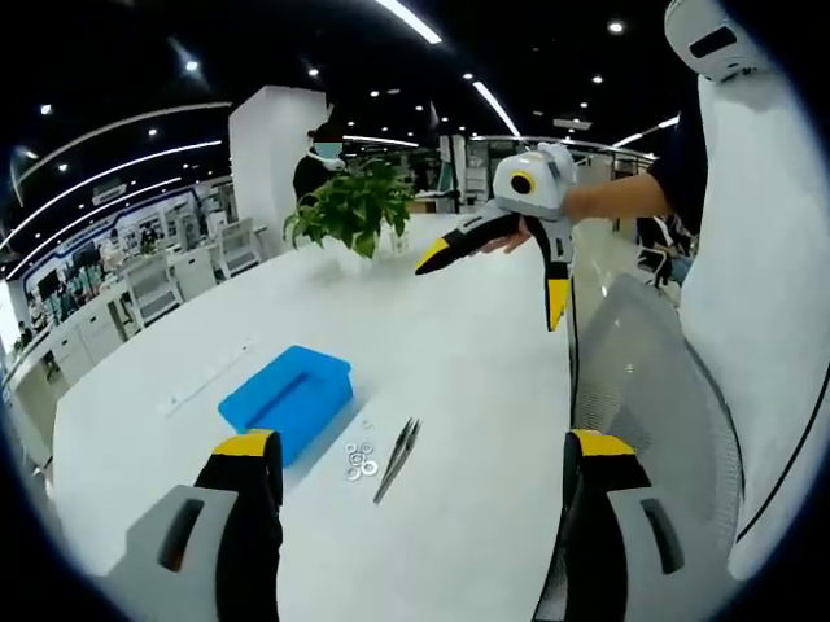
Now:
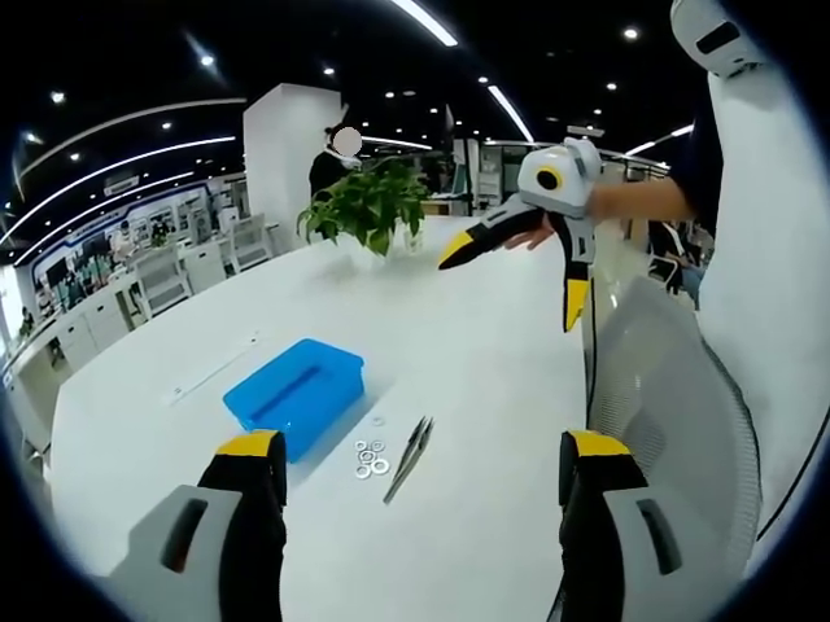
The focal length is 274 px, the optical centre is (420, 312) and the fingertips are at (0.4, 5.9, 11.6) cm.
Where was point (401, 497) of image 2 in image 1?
[390, 498]
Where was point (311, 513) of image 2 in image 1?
[306, 515]
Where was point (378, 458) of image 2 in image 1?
[367, 460]
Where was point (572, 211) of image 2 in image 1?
[548, 214]
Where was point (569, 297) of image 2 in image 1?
[551, 296]
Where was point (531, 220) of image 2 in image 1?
[506, 225]
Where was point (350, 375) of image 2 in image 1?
[338, 380]
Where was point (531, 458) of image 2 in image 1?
[515, 457]
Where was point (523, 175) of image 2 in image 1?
[497, 181]
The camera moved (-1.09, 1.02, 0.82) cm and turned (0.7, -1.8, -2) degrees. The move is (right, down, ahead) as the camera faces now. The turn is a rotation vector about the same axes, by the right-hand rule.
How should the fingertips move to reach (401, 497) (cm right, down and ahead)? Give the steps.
Same point in image 1: (390, 498)
Lens distortion: too large to triangulate
Estimated depth ≈ 22.0 cm
Right of the camera ≈ -1.9 cm
Down from the camera ≈ 17.9 cm
From the fingertips = (right, down, depth) - fingertips = (-1.9, 17.9, 22.0) - (0.4, 5.9, 11.6) = (-2.3, 12.0, 10.4) cm
Between the fingers? no
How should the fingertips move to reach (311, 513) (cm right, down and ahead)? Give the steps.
Same point in image 1: (306, 515)
Lens distortion: too large to triangulate
Estimated depth ≈ 19.6 cm
Right of the camera ≈ -10.5 cm
Down from the camera ≈ 19.4 cm
From the fingertips = (right, down, depth) - fingertips = (-10.5, 19.4, 19.6) - (0.4, 5.9, 11.6) = (-10.9, 13.5, 8.0) cm
Between the fingers? no
